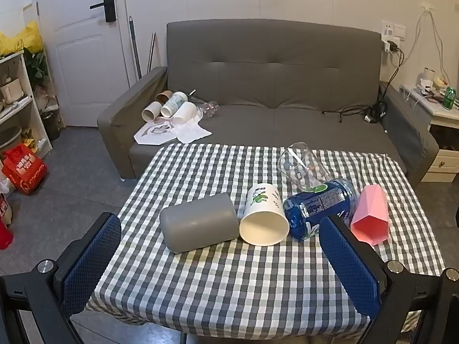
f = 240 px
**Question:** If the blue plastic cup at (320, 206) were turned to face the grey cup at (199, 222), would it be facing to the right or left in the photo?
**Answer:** left

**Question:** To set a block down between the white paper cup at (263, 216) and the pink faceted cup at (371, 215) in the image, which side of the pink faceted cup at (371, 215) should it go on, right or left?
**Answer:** left

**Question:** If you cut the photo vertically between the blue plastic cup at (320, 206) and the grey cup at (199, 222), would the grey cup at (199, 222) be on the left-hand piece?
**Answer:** yes

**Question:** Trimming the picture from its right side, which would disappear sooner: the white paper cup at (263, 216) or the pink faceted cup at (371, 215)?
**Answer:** the pink faceted cup

